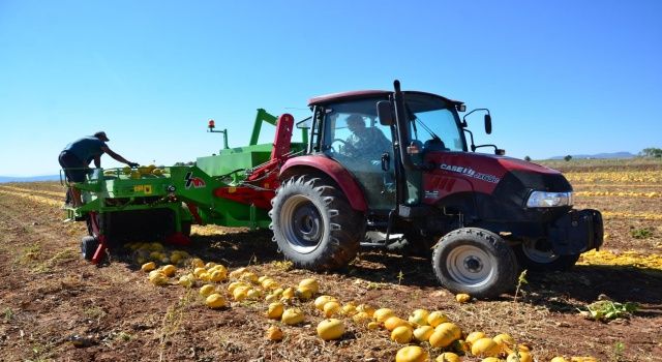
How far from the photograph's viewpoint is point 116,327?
4070mm

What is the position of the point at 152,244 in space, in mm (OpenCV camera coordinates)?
(-2715, 968, 7480)

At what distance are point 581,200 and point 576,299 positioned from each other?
13.4 m

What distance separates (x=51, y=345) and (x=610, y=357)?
3.96m

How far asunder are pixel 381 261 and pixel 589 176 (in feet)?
106

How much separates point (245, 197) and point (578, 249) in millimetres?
4714

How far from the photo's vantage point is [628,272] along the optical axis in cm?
581

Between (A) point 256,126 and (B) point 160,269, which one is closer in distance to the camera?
(B) point 160,269

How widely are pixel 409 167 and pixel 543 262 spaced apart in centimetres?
197

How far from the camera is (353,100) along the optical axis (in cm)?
589

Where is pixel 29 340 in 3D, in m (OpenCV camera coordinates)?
(-2.34, 1.24, 3.82)

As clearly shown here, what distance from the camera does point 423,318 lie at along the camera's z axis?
3746 millimetres

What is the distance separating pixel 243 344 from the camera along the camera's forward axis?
3.58 meters

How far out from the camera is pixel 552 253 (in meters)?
5.45

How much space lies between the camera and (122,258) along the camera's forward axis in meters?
7.23

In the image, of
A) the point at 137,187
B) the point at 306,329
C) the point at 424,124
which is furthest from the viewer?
the point at 137,187

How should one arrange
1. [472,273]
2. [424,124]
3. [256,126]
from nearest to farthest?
[472,273] → [424,124] → [256,126]

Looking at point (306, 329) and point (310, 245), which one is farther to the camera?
point (310, 245)

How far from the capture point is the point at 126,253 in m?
7.57

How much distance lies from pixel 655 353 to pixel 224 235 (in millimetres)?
7293

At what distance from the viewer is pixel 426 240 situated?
20.3 ft

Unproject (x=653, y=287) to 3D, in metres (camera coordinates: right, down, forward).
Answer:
(3.41, 1.12, 5.20)

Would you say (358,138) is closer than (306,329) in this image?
No
